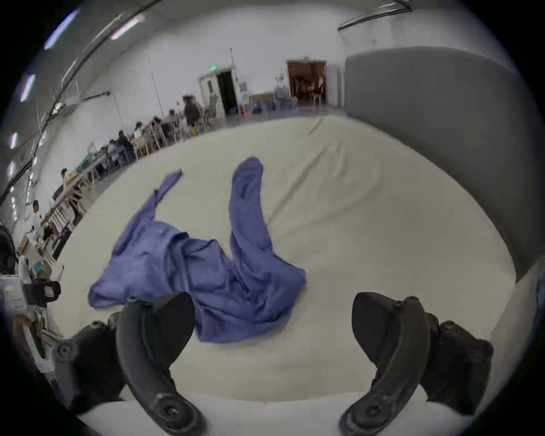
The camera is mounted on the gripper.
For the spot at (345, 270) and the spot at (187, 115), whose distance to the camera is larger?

the spot at (187, 115)

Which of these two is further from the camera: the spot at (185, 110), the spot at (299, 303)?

the spot at (185, 110)

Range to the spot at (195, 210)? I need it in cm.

about 37.3 cm

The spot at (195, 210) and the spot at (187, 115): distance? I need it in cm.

about 473.2 cm

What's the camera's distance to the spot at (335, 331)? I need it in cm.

about 15.9 cm

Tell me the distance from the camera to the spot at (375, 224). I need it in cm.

about 26.5 cm

